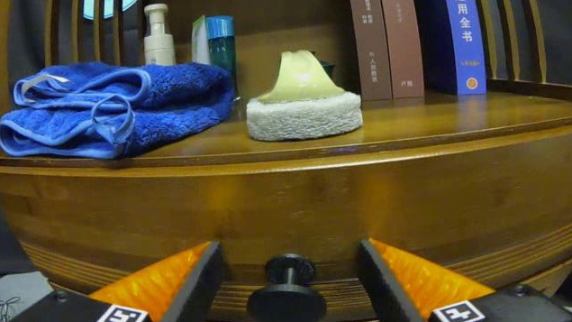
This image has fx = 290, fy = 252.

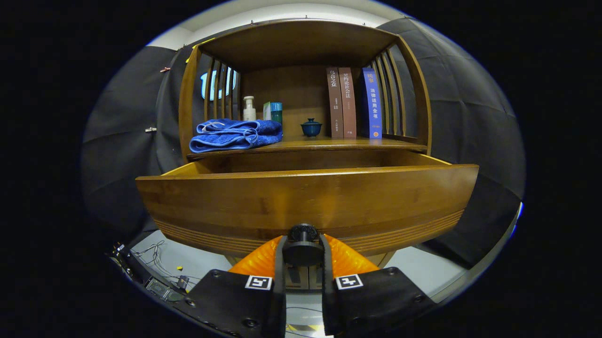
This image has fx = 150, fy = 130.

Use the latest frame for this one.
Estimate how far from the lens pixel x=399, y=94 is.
30 centimeters
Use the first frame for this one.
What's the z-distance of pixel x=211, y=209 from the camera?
14 centimeters
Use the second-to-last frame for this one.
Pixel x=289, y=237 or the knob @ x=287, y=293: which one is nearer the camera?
the knob @ x=287, y=293
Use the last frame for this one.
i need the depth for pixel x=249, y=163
40 centimeters
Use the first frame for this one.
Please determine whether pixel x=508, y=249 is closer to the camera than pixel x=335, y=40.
yes
